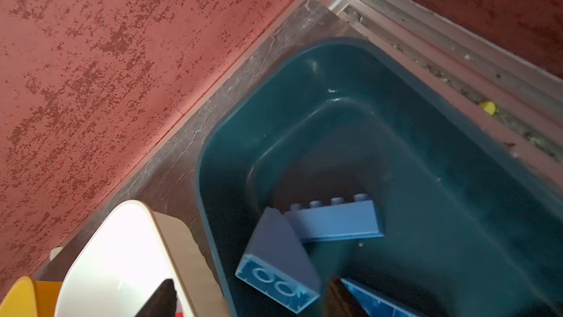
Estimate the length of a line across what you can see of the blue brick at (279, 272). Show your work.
Physical size ≈ 3.9 cm
Edges: (266, 294), (299, 241)
Apparent size = √((299 - 266)² + (294 - 241)²) = 62 px
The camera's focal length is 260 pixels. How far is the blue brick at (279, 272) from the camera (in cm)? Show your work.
Distance = focal length · physical size / apparent size = 260 · 3.9 / 62 = 16.4 cm
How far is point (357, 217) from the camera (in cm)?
16.7
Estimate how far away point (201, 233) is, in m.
0.276
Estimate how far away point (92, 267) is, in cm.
28.0
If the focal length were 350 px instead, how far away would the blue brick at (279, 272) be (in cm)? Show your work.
Distance = focal length · physical size / apparent size = 350 · 3.9 / 62 = 22.0 cm
